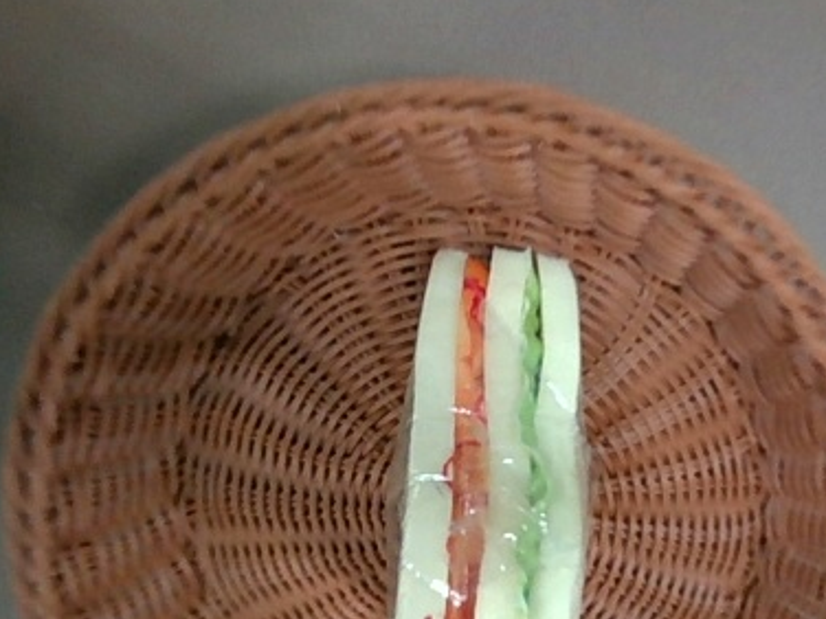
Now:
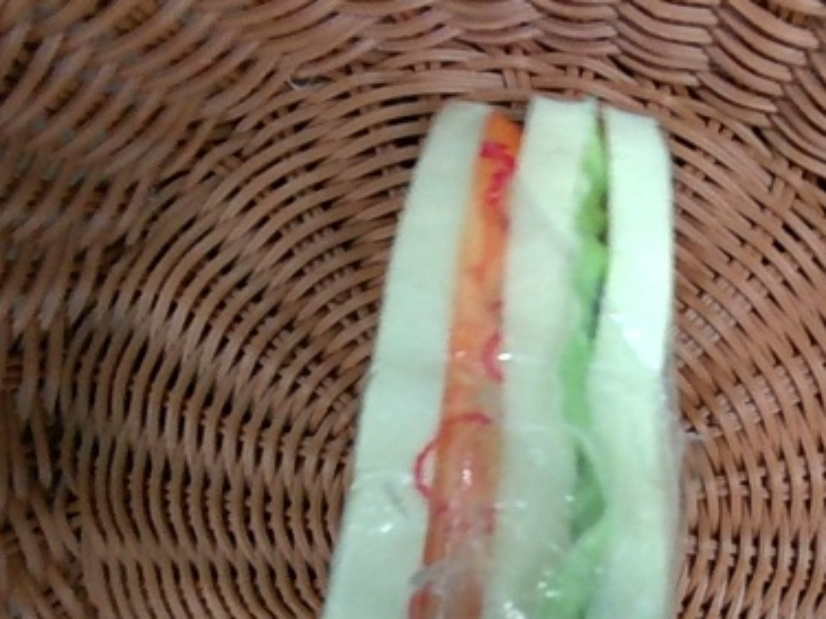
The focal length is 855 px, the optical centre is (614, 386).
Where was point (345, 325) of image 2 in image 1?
[370, 386]
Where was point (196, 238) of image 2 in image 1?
[274, 331]
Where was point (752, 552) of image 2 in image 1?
[637, 528]
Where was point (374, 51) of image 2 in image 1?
[387, 213]
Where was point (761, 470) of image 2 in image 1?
[640, 474]
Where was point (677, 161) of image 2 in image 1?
[580, 278]
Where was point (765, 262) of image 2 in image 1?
[638, 340]
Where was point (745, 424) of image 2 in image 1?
[628, 444]
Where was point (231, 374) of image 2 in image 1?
[297, 418]
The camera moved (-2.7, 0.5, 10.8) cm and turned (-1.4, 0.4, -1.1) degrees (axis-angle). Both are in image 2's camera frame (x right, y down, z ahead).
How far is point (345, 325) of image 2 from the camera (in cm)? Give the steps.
In image 1: (370, 386)
Lens distortion: small
With the camera's turn undone = (370, 386) rotated by (1.4, -0.4, 1.1) degrees = (364, 360)
Disparity in y = 360 − 325 = 35 px
Pixels from centre = 360 − 386 = -26 px
Depth = (focal length × move down − pixels from centre × move ahead) / disparity = (855 × 0.5 − (-26) × 10.8) / 35 = (427.5 − (-280.8)) / 35 = 708.3 / 35 = 20.2 cm
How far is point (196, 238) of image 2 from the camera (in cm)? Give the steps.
In image 1: (274, 331)
Lens distortion: small
With the camera's turn undone = (274, 331) rotated by (1.4, -0.4, 1.1) degrees = (268, 303)
Disparity in x = 268 − 196 = 72 px
Pixels from centre = 268 − 614 = -346 px
Depth = (focal length × move right − pixels from centre × move ahead) / disparity = (855 × (-2.7) − (-346) × 10.8) / 72 = (-2308.5 − (-3736.8)) / 72 = 1428.3 / 72 = 19.8 cm
